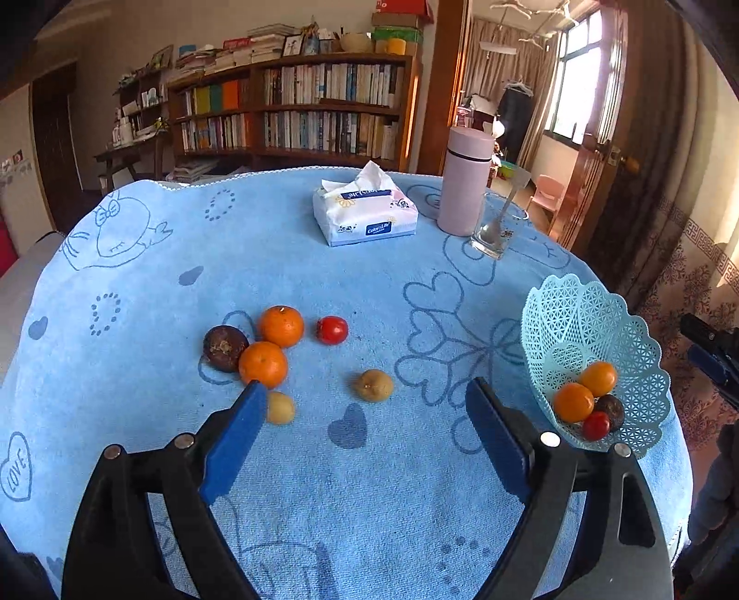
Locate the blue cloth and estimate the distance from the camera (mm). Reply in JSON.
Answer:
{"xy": [323, 484], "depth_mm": 168}

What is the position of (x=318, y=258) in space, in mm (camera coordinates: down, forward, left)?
(-55, 334, 58)

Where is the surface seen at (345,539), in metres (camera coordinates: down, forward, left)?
(0.155, 0.140, 0.014)

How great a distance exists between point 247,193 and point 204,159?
1648mm

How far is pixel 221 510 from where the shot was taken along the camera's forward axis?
140 millimetres

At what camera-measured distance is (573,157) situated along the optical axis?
235.0 centimetres

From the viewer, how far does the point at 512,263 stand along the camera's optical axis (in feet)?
1.21

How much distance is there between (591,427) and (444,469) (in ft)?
0.47

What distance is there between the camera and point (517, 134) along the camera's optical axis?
10.915ft

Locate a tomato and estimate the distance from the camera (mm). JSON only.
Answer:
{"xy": [331, 329], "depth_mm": 243}

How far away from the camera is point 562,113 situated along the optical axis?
2.54 m

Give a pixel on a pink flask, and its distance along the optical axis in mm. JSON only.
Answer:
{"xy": [464, 180], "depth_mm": 345}

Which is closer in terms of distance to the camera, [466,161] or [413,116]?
[466,161]

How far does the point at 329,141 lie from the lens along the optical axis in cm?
124.5

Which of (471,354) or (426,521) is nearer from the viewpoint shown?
(426,521)

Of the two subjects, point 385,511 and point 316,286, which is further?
point 316,286

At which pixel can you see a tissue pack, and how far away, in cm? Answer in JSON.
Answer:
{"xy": [364, 213], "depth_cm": 34.3}

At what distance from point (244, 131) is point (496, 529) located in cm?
184.4

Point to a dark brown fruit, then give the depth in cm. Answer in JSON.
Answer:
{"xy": [224, 346], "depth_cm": 21.4}

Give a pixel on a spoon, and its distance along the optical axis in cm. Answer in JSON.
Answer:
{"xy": [497, 226], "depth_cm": 35.0}

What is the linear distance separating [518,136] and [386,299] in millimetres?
4612

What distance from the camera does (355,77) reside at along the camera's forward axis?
986 mm

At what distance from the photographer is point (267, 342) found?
21.4 cm
